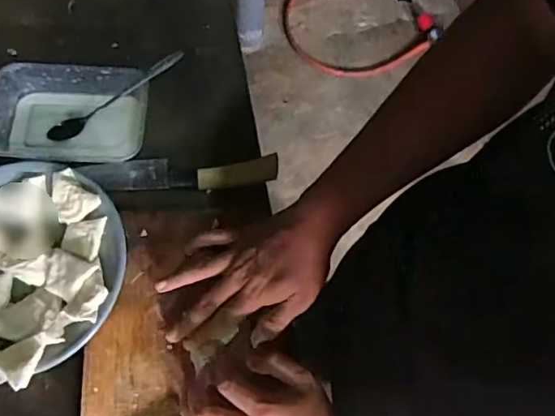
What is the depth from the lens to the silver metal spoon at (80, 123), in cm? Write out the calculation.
Opposite edges: (50, 140), (183, 57)
Real span parallel to the image plane ~ 17.9 cm
Span in pixels = sqrt((183 - 50)**2 + (140 - 57)**2) = 157 px
Focal length ~ 540 px
Distance from the camera = focal length * real span / span in pixels = 540 * 17.9 / 157 = 61.6 cm
